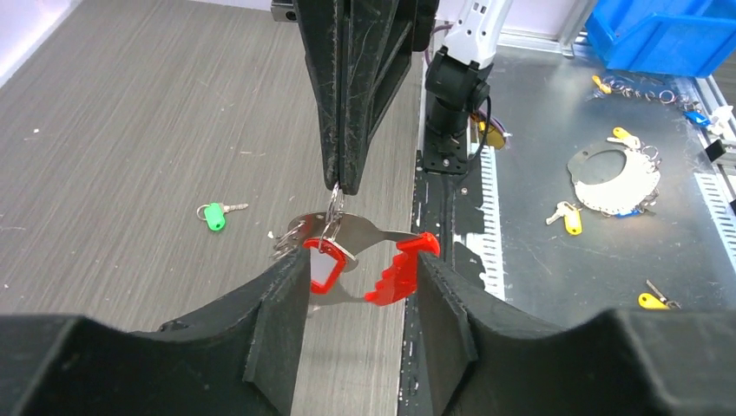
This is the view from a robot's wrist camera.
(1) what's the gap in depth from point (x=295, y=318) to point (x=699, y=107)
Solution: 58.8cm.
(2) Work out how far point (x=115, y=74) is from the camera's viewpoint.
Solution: 65.7cm.
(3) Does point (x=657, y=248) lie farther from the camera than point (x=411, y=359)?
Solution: Yes.
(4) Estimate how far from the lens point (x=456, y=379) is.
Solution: 8.2cm.
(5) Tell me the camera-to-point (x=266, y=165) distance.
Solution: 57.5cm.
